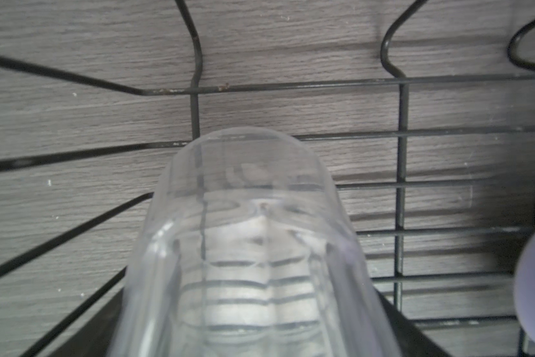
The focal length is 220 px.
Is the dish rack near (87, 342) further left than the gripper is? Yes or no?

yes

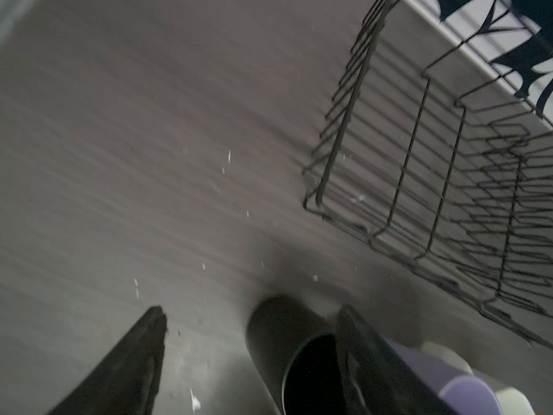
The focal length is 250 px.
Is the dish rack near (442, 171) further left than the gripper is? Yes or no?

no

